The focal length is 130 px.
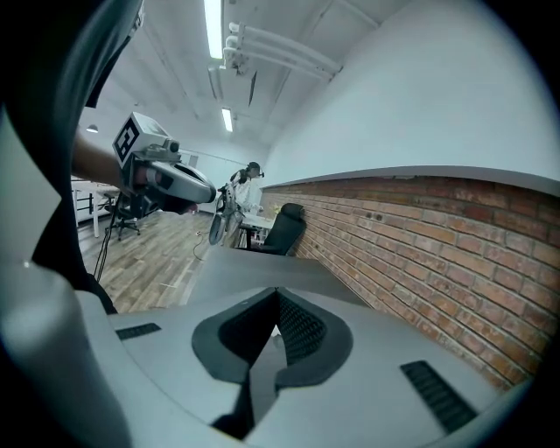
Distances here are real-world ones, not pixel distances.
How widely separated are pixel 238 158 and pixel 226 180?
83.6 cm

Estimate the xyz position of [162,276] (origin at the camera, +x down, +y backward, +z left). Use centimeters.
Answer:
(59.8, -115.5, 136.0)

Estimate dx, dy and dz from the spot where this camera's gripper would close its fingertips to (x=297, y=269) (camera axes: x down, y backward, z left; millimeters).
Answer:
(234, -688, -114)

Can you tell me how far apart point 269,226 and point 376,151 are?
1520 mm

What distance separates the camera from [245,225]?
1.603 m

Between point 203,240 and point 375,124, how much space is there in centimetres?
288.3

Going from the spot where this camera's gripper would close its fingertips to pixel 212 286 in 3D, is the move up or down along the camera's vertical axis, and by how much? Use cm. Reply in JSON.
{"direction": "down", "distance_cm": 18.8}

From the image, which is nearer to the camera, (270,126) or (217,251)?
(217,251)

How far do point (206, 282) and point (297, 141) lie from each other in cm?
199.3

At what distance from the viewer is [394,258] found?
504 mm

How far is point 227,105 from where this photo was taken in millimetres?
2368

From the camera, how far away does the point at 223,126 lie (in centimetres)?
359.4

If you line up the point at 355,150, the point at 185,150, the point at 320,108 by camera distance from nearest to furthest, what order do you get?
the point at 355,150 → the point at 320,108 → the point at 185,150

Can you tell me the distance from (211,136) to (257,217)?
12.184ft

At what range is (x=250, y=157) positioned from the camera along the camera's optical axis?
4.088 m

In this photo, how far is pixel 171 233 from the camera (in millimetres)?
2176

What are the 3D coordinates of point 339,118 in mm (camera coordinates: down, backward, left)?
(-878, -872, -484)

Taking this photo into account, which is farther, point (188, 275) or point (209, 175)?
point (209, 175)

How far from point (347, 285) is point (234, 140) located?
4.852 meters

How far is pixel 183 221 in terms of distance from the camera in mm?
2930

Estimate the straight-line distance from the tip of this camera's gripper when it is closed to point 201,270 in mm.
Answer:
553

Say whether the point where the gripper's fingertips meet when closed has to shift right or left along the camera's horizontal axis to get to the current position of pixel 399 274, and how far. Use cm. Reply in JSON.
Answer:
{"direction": "right", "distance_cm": 54.7}

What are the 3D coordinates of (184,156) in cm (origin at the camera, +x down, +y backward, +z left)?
(-228.4, -356.4, 324.3)

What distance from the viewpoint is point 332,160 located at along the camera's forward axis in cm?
89.4

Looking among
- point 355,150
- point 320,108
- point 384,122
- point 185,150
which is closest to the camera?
point 384,122

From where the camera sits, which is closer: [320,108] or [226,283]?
[226,283]

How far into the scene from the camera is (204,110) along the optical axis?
281.3cm
